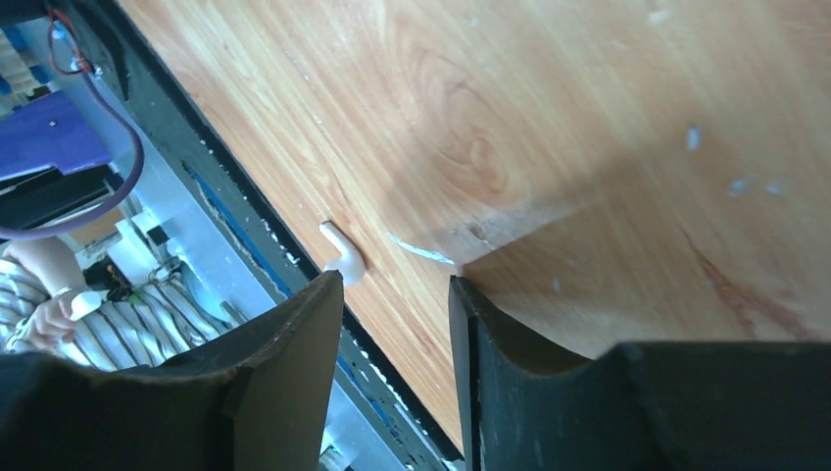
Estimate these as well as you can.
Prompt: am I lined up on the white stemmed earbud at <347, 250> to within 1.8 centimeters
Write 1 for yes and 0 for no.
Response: 0

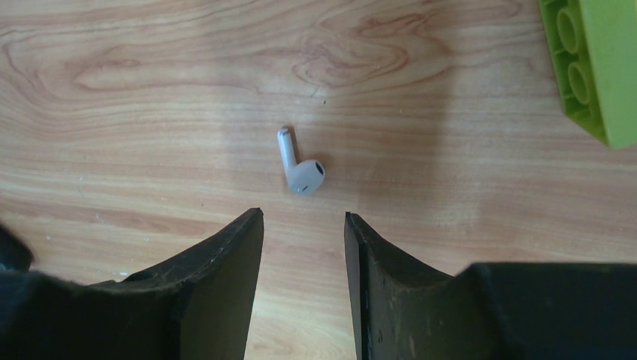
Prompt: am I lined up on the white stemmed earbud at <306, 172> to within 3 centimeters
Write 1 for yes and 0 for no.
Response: 1

